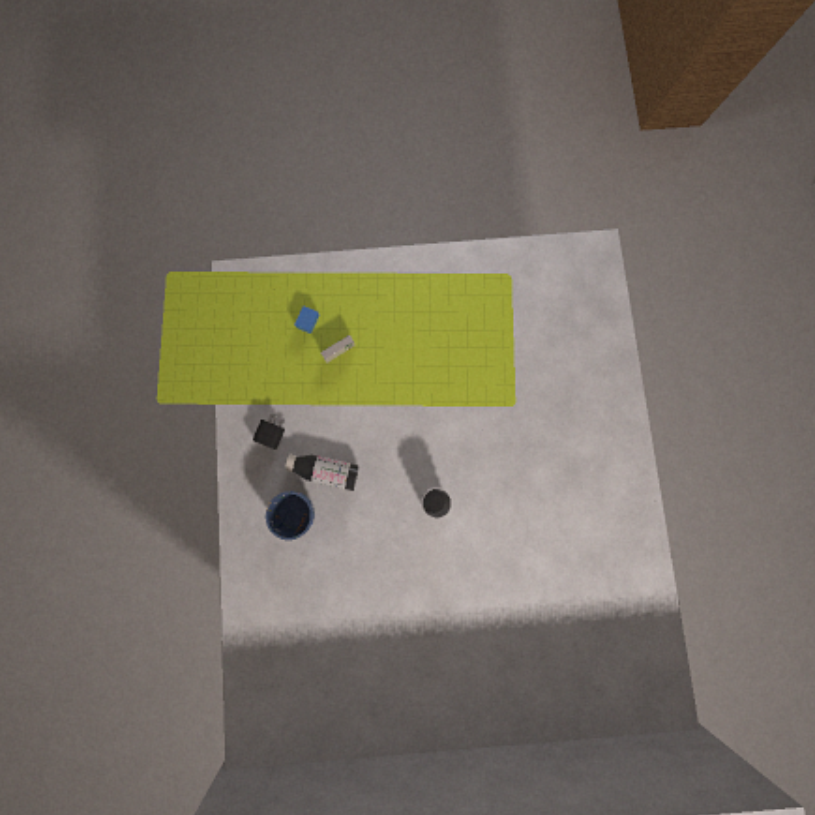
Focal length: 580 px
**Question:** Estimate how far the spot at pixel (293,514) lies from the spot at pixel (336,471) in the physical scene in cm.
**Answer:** 11.8 centimeters

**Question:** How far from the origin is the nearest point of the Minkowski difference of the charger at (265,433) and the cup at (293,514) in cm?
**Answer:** 8.0 centimeters

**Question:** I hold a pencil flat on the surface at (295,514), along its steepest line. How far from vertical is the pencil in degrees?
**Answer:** 90°

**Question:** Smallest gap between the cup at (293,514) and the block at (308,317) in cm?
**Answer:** 29.1 centimeters

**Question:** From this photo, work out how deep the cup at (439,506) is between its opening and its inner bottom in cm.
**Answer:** 7.3 centimeters

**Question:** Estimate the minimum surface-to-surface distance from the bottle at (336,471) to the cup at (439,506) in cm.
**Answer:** 11.9 centimeters

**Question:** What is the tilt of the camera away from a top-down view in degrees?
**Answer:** 7°

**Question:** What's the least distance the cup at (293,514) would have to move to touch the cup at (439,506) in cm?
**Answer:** 18.3 centimeters

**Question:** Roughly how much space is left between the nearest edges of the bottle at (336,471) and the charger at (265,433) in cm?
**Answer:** 2.8 centimeters

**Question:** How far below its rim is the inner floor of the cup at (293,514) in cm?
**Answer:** 7.1 centimeters

